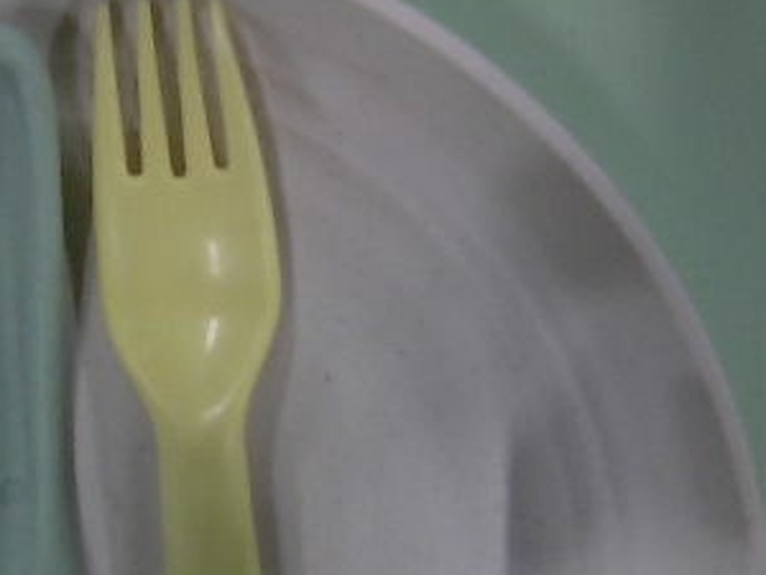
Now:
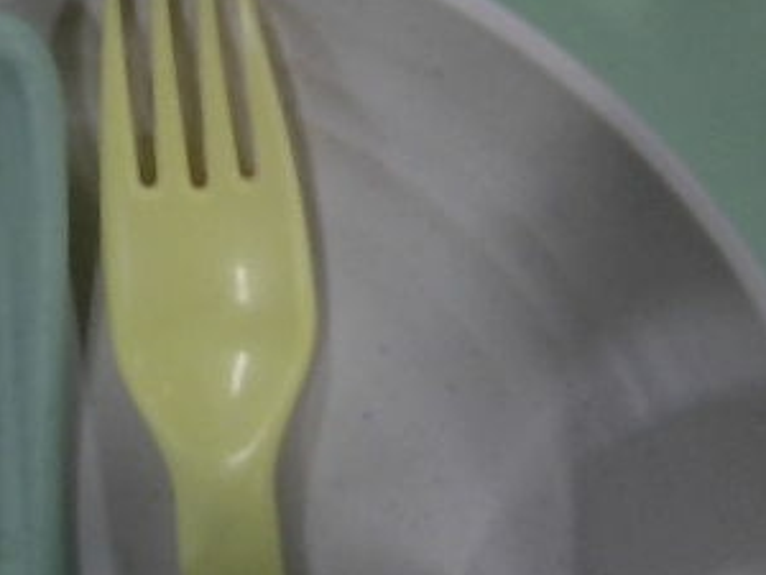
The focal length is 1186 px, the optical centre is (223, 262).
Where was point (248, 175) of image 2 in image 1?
[222, 165]
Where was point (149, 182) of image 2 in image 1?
[135, 172]
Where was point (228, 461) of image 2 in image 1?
[204, 415]
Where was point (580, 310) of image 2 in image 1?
[512, 284]
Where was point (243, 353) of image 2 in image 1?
[217, 321]
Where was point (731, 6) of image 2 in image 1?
[646, 19]
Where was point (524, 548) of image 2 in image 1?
[465, 495]
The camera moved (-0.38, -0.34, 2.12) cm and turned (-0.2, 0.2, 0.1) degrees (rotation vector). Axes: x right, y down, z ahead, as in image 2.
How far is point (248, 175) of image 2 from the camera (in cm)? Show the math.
Match in image 1: (222, 165)
Lens distortion: small
Without the rotation = (222, 165) rotated by (0.2, -0.2, -0.1) degrees = (218, 161)
Disparity in x = 218 - 248 = -30 px
Pixels from centre = 218 - 223 = -5 px
Depth = (focal length × move right - pixels from centre × move ahead) / disparity = (1186 × (-0.38) - (-5) × 2.12) / (-30) = (-450.68 - (-10.6)) / (-30) = -440.08 / (-30) = 14.7 cm
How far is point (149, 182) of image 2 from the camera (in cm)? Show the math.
Match in image 1: (135, 172)
Lens distortion: small
Without the rotation = (135, 172) rotated by (0.2, -0.2, -0.1) degrees = (131, 168)
Disparity in x = 131 - 149 = -18 px
Pixels from centre = 131 - 223 = -92 px
Depth = (focal length × move right - pixels from centre × move ahead) / disparity = (1186 × (-0.38) - (-92) × 2.12) / (-18) = (-450.68 - (-195.04)) / (-18) = -255.64 / (-18) = 14.2 cm
